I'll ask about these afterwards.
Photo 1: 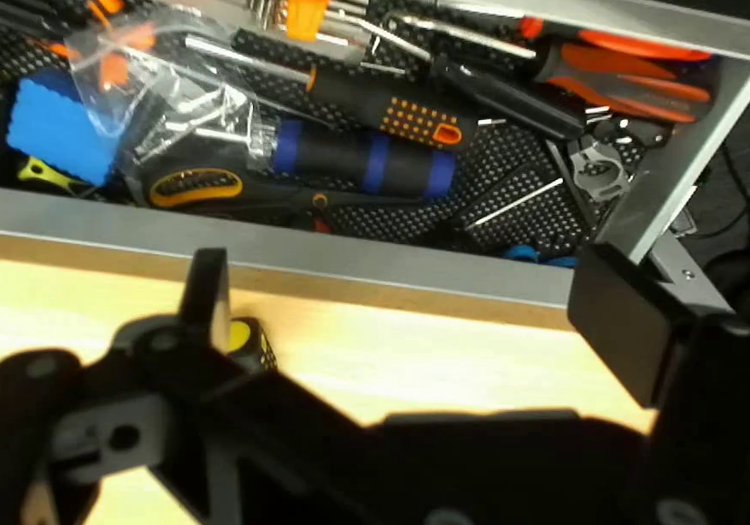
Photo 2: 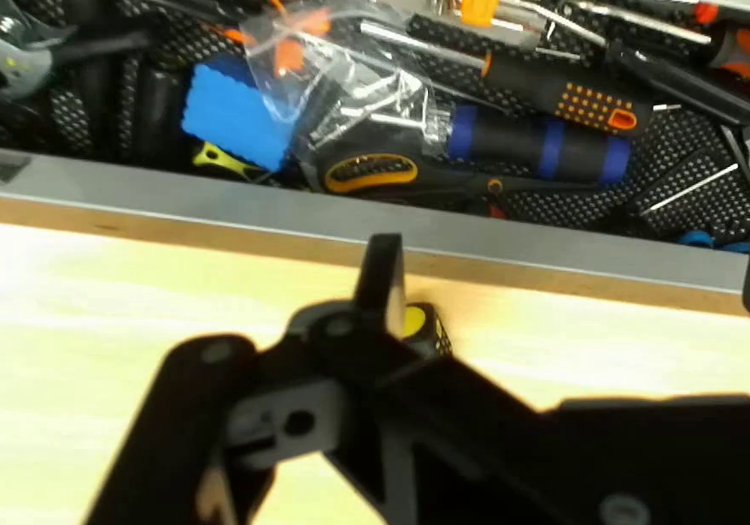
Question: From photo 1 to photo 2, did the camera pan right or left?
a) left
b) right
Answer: a)

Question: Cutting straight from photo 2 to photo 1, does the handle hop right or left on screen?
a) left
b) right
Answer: a)

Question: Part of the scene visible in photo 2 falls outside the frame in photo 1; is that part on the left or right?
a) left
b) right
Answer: a)

